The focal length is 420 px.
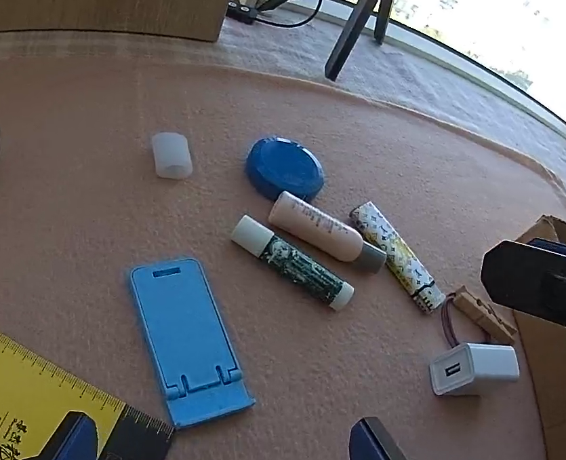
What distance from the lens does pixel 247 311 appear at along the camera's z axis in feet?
0.661

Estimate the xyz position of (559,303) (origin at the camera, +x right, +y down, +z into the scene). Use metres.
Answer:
(0.078, 0.016, 0.097)

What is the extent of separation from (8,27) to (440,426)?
430 millimetres

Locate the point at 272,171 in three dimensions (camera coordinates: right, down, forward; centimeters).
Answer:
(-0.6, -3.5, 25.1)

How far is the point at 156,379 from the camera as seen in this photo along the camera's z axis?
16.3 centimetres

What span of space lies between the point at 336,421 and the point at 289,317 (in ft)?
0.189

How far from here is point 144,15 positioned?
31.1 centimetres

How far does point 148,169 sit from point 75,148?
0.150ft

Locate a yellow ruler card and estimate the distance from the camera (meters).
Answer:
[32, 397], 0.135 meters

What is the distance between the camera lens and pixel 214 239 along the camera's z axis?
0.719 ft

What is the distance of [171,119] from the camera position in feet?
0.866

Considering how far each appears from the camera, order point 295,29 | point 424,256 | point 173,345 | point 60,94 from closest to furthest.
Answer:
point 173,345
point 60,94
point 424,256
point 295,29

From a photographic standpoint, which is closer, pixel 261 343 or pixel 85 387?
pixel 85 387

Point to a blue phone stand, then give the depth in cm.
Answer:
(188,342), 17.4 cm

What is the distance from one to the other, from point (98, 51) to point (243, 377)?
10.61 inches

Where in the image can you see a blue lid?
[284, 167]

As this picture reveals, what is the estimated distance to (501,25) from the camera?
1.967 feet

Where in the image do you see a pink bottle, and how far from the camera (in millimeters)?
[323,232], 233 millimeters

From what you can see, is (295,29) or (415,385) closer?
(415,385)

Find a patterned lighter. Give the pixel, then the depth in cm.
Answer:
(398, 258), 25.8 cm

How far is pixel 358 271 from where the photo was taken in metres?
0.249

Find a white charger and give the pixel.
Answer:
(474, 370)

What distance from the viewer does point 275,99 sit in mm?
324
